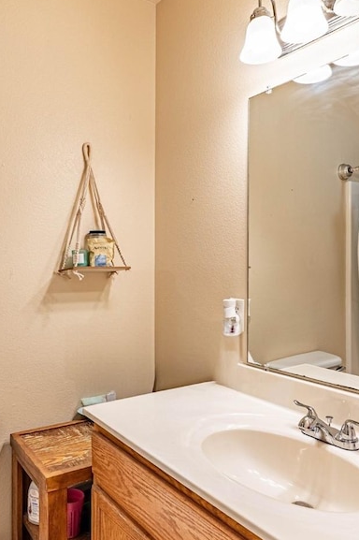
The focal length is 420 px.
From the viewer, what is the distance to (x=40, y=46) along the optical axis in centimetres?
165

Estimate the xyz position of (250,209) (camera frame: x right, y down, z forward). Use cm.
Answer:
(25, -22, 152)

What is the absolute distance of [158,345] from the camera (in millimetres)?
1984

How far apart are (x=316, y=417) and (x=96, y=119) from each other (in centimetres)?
144

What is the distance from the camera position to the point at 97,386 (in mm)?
1815

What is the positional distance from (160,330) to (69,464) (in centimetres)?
76

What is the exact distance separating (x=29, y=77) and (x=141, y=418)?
4.49ft

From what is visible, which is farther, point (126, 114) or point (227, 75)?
point (126, 114)

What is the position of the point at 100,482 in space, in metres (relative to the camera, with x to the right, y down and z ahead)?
(-0.25, 0.65, 1.26)

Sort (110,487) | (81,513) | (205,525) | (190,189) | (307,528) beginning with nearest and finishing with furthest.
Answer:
(307,528) < (205,525) < (110,487) < (81,513) < (190,189)

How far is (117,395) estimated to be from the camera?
189 centimetres

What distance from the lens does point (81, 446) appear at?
4.91 ft

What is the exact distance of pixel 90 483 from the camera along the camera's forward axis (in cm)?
158

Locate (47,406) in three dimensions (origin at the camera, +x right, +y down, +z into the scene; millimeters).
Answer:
(-547, 561, 1661)

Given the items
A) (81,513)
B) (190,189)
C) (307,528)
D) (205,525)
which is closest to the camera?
(307,528)

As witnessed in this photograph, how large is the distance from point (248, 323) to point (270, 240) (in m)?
0.30

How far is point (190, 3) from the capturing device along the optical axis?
1.78m

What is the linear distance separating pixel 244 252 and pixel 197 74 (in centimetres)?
79

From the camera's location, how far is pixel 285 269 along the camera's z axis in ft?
4.65

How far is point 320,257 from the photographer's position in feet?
4.33

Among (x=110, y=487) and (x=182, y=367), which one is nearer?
(x=110, y=487)

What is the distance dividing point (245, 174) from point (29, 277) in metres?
0.92

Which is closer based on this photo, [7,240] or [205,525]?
[205,525]
